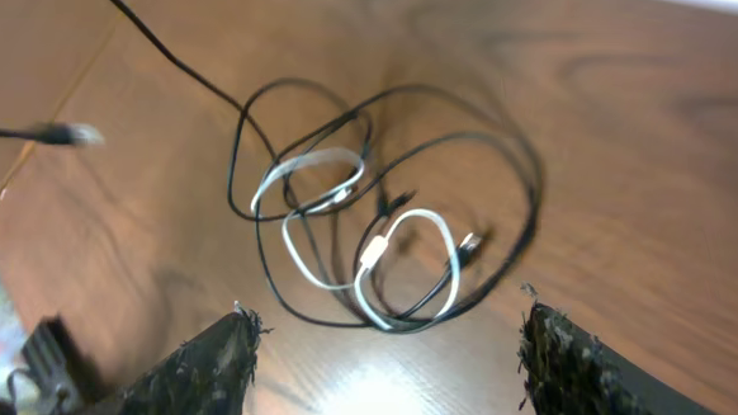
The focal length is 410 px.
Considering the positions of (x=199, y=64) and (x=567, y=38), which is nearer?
(x=567, y=38)

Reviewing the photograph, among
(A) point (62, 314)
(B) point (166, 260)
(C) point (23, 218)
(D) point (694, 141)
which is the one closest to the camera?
(D) point (694, 141)

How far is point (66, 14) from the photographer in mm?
760

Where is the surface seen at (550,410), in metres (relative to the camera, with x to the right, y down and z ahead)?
(0.037, 0.041, 0.083)

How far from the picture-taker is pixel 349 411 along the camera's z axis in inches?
16.04

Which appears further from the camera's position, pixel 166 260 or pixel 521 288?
pixel 166 260

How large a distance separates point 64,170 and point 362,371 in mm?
678

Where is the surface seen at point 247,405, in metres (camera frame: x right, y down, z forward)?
(-0.134, 0.219, 0.458)

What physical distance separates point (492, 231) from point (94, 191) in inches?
25.57

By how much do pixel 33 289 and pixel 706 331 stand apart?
89.7cm

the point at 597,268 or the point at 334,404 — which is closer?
the point at 597,268

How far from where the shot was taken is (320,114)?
526mm

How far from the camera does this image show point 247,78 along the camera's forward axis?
602 mm

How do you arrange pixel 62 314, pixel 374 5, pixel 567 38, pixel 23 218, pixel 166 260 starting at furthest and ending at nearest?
pixel 23 218
pixel 62 314
pixel 166 260
pixel 374 5
pixel 567 38

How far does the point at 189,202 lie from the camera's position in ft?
1.913

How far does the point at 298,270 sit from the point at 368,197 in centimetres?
11.7

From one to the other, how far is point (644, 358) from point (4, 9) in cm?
102.6

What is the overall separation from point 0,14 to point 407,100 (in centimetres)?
73.5

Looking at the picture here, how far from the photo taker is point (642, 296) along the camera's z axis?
33.0cm

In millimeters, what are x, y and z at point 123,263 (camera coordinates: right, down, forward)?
(-361, 82, 609)

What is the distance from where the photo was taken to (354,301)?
1.433 feet

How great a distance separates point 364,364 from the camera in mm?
414

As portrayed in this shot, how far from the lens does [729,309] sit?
305 mm
